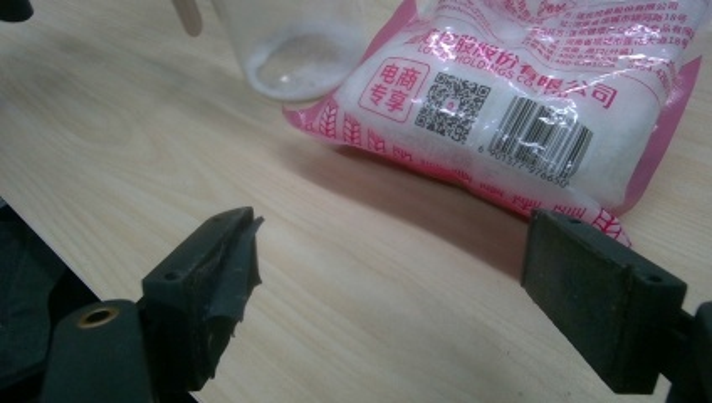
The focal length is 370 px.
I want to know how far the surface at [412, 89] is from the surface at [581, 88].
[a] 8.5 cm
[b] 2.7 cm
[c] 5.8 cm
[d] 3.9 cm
c
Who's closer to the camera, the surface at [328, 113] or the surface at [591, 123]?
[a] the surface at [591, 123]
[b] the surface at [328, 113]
a
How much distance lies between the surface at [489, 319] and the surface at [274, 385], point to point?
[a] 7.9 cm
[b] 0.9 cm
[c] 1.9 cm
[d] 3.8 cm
a
